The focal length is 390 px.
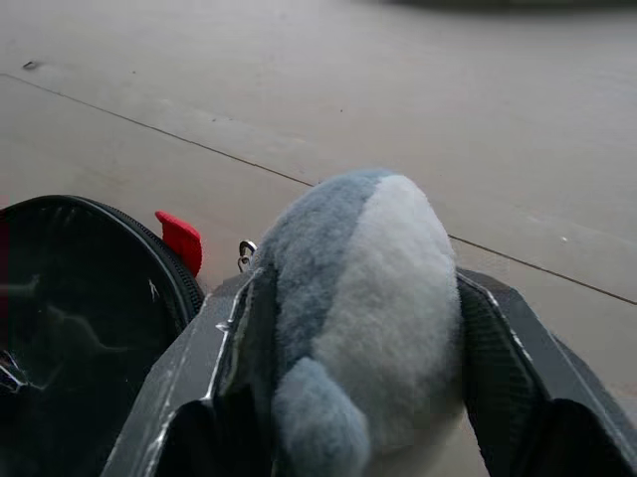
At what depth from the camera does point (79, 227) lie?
15.6 cm

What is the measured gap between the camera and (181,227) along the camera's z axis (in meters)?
0.15

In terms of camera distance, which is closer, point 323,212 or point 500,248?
point 323,212

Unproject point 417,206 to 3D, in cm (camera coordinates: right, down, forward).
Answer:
(2.3, -0.7, 8.7)

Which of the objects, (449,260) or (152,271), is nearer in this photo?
(449,260)

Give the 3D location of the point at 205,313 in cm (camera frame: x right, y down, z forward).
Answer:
(-1.9, 1.4, 7.1)

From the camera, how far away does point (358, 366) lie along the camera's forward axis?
0.225 feet

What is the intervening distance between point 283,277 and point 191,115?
145 mm

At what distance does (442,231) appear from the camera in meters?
0.09

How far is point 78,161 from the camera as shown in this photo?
0.20 meters

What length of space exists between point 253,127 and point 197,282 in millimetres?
82

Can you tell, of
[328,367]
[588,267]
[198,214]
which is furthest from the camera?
[198,214]

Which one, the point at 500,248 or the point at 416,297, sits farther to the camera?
the point at 500,248

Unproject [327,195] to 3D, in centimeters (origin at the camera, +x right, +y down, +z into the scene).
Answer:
(0.3, -1.0, 9.1)

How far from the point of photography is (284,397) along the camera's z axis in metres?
0.07

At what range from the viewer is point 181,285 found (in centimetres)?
13.7

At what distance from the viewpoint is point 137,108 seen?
0.21m

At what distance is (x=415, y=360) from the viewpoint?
7.2 cm

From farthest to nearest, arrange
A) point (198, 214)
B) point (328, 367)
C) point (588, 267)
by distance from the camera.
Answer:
point (198, 214) → point (588, 267) → point (328, 367)

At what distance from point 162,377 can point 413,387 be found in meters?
0.04

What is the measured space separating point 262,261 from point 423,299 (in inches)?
1.55

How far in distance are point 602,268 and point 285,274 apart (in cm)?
11.0
